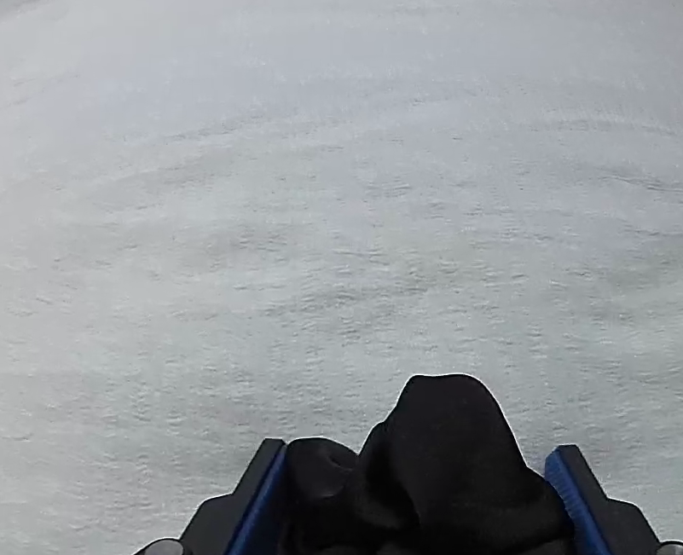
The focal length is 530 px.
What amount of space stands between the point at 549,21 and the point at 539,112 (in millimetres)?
72

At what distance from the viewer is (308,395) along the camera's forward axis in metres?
0.12

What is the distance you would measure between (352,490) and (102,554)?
0.07 metres

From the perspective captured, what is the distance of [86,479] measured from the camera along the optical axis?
4.48 inches

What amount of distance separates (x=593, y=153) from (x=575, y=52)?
0.211ft

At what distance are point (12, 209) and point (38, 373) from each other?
2.94 inches

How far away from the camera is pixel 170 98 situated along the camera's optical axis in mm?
191

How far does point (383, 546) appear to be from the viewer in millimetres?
91

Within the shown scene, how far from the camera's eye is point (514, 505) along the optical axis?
85 mm

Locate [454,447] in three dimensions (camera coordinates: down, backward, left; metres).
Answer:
(0.031, -0.090, -0.020)

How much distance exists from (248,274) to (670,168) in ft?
0.48

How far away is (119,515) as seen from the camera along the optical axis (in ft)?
0.35

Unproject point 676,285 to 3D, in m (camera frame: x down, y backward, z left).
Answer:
(0.000, -0.135, -0.100)

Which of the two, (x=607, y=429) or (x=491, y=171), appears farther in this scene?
(x=491, y=171)

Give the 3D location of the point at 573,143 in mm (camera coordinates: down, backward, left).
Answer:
(-48, -164, -77)

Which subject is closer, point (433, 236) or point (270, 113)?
point (433, 236)

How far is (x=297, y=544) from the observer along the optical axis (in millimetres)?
102

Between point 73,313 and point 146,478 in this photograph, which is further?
point 73,313

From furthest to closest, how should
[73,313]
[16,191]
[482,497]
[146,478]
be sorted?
[16,191] → [73,313] → [146,478] → [482,497]

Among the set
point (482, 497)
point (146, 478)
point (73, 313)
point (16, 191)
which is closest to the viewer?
point (482, 497)

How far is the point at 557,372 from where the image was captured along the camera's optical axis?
0.402 feet

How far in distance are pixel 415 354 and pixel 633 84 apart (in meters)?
0.15

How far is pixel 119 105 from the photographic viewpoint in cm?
19.3
